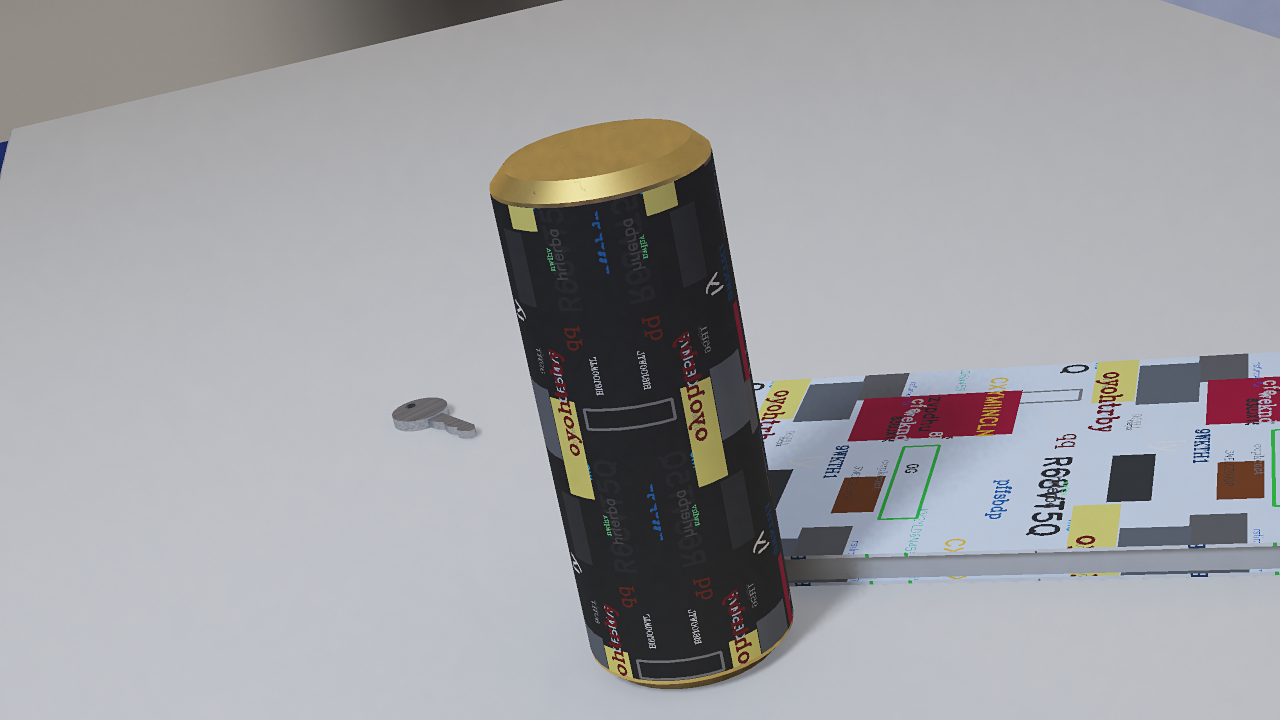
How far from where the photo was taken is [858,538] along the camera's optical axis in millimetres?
529

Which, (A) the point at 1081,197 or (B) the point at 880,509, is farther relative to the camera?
(A) the point at 1081,197

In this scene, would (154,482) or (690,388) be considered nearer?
(690,388)

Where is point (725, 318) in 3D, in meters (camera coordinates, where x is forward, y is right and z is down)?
(0.466, 0.020, -0.010)

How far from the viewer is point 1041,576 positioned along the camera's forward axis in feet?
1.671

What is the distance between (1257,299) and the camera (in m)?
0.651

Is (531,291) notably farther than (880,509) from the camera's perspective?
No

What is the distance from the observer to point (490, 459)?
64.5cm

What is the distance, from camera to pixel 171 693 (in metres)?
0.539

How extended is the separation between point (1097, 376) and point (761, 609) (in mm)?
162

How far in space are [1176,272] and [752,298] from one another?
0.502ft

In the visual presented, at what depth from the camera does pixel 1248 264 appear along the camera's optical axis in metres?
0.680

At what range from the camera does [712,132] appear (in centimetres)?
95.8

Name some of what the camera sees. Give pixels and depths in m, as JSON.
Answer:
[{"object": "key", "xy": [430, 417], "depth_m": 0.678}]

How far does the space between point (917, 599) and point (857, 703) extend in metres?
0.049

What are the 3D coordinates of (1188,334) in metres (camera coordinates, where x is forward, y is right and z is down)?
(0.635, 0.176, -0.008)

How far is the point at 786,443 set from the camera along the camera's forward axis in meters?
0.593

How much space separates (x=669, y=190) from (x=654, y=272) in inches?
0.74
